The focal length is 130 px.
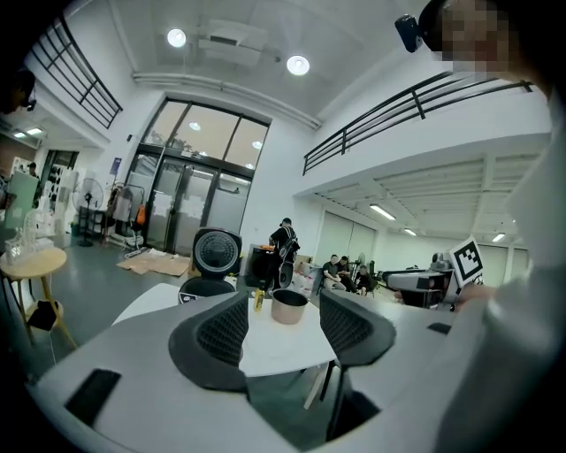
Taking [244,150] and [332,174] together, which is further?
[244,150]

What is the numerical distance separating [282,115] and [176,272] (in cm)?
493.2

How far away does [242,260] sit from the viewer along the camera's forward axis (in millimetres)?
3151

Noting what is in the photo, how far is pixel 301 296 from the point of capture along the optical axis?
0.85 m

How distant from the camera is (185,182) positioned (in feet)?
9.36

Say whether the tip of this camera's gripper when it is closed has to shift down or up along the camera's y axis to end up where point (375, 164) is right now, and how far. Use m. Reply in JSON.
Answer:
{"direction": "up", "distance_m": 0.854}

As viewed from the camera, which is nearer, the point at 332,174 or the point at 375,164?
the point at 375,164

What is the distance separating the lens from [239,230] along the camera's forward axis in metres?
3.41

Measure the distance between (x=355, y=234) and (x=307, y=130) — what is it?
13.788 ft

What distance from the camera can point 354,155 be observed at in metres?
1.82

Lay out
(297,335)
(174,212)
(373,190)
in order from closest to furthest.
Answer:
(297,335)
(373,190)
(174,212)

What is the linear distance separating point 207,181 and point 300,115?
130.02 inches

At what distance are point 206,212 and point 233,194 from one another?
83.9cm

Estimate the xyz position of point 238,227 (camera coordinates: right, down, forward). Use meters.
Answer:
(-1.210, 0.054, 3.448)

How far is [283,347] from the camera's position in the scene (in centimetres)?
49.3

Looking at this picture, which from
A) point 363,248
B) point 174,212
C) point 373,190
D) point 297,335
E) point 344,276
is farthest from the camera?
point 363,248

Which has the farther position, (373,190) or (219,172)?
(219,172)

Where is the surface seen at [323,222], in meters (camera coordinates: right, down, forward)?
(1.283, -0.107, 4.239)

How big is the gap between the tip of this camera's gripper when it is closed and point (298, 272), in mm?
3405

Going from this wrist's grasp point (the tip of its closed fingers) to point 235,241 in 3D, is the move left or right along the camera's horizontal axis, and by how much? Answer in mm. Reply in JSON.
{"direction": "left", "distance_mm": 271}

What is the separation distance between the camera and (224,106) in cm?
296.0

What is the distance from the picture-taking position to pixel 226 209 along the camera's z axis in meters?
3.32

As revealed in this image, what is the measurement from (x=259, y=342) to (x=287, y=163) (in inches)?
153.81

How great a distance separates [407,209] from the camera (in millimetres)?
2828

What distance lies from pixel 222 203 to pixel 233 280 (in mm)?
2003

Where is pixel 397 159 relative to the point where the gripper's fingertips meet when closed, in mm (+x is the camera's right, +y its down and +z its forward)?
(1284, -807, 1042)

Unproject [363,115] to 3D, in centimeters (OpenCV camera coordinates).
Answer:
(150.1, -209.5, 187.5)
